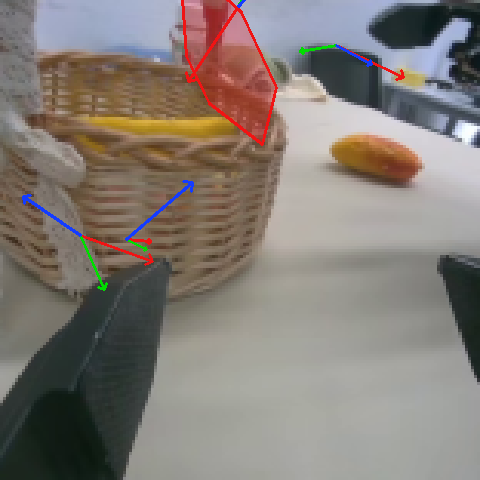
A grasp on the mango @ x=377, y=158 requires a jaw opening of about 45 millimeters.
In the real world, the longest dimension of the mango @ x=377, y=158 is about 110 millimeters.
